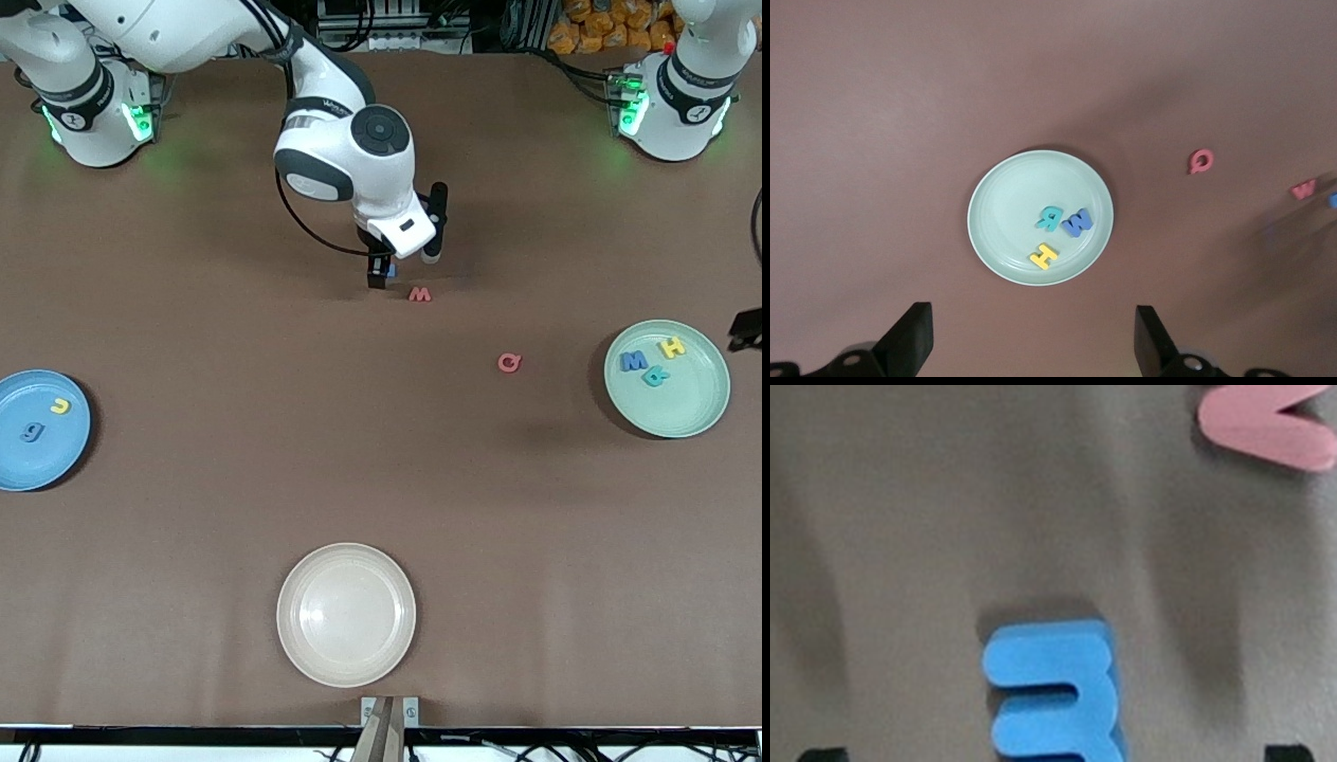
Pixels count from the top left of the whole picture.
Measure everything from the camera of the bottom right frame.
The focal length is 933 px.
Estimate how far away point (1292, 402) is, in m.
0.170
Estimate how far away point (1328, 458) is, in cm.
16.4
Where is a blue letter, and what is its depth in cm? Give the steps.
Position in the image: (1059, 720)
Edges: (992, 729), (1118, 713)
Apparent span = sqrt((1118 - 992)^2 + (729 - 713)^2) = 127 px
Real span: about 2.4 cm
Depth = focal length * real span / apparent span = 933 * 2.4 / 127 = 17.6 cm
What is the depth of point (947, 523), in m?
0.177
